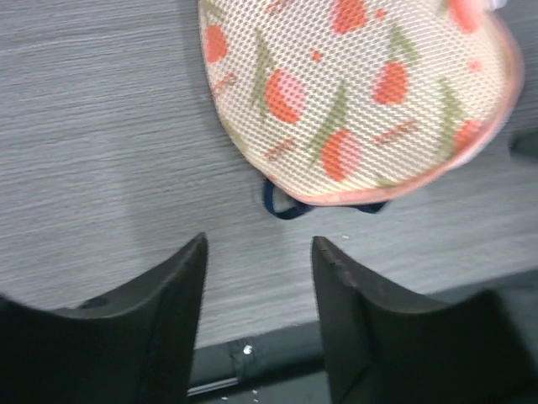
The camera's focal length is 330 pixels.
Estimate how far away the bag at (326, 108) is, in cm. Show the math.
Actual size ≈ 16.1 cm
Edges: (216, 108), (512, 108)
Size in pixels = 512 − 216 = 296 px
Distance = focal length × actual size ÷ size in pixels = 330 × 16.1 ÷ 296 = 17.9 cm
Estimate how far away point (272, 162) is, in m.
0.191
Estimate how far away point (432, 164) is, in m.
0.176
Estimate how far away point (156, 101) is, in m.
0.225
